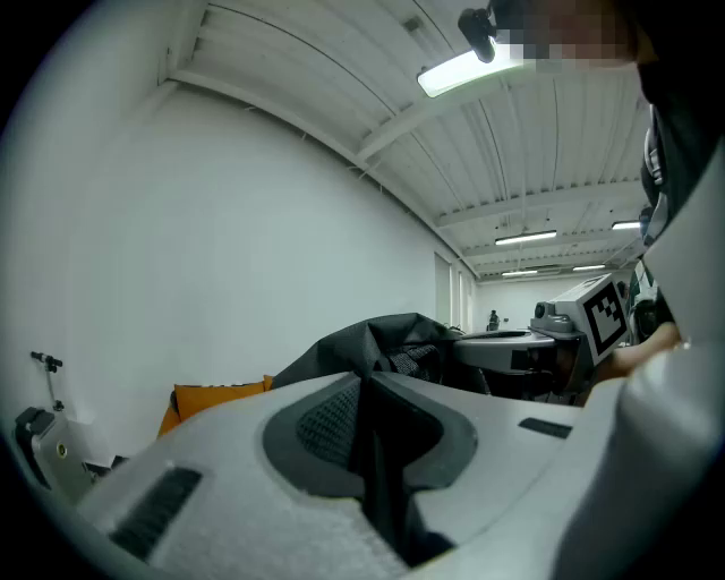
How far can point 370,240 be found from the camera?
184.3 centimetres

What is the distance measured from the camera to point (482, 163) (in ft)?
4.983

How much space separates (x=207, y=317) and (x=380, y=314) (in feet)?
4.974

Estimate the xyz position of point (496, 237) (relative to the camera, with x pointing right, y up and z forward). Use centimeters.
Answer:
(299.3, 113.5, 312.5)

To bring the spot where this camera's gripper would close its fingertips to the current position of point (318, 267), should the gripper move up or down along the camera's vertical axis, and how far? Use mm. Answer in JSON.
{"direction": "up", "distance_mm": 220}

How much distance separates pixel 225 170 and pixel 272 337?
1.211 metres

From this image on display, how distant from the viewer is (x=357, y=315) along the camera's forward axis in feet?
5.276

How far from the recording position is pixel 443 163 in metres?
1.669

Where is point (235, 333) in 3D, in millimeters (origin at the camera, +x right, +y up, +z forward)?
(-770, -276, 884)

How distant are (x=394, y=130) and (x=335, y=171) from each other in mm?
702

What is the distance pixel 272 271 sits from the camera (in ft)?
3.583

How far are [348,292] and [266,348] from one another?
0.822 metres

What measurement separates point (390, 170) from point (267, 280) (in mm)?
1926

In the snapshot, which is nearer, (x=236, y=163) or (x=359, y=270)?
(x=236, y=163)

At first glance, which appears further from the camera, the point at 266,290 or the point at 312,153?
the point at 312,153

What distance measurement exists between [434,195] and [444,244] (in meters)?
1.577

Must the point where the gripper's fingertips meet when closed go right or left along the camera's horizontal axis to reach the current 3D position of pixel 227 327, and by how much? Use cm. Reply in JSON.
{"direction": "left", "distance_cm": 81.1}

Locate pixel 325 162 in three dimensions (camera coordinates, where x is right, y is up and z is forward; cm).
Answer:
(-36.1, 127.1, 147.5)

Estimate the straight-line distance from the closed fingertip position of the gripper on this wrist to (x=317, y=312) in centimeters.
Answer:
126.5

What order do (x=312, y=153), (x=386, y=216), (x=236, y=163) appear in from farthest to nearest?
(x=386, y=216) > (x=312, y=153) > (x=236, y=163)

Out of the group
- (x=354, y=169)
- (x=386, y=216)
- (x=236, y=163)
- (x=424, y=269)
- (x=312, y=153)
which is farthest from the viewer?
(x=424, y=269)

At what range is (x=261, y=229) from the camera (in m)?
1.048

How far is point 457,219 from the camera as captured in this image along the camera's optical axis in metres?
2.558

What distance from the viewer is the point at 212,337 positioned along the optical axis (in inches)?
30.83

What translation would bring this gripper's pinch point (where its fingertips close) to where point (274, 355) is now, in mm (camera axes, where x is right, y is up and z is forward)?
(-597, -400, 934)

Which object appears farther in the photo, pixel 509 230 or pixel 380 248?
pixel 509 230

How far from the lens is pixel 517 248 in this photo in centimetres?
307.8
